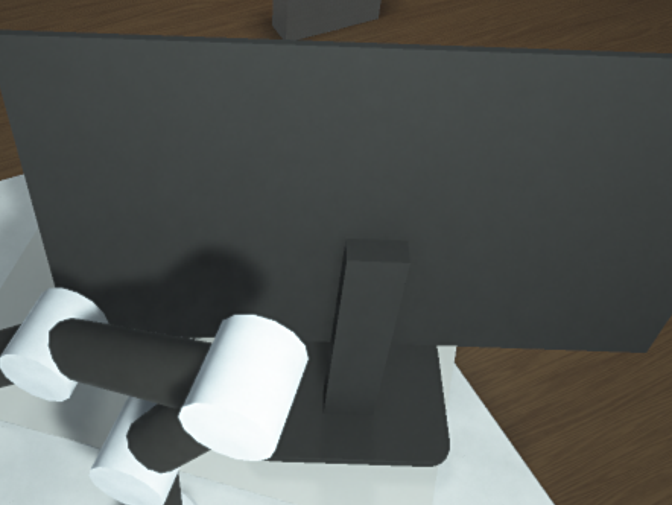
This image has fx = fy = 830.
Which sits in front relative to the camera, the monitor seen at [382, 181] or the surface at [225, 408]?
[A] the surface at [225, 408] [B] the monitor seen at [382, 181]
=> [A]
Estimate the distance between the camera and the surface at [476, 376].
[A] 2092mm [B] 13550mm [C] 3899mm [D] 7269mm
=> [A]
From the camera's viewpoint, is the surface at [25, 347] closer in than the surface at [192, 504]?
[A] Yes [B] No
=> [A]
